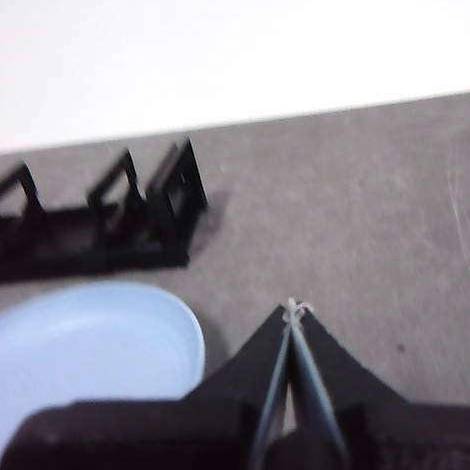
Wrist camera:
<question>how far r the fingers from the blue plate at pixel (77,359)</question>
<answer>I estimate 258 millimetres.</answer>
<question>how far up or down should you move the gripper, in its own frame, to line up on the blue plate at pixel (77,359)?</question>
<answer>Move 134 millimetres down.</answer>
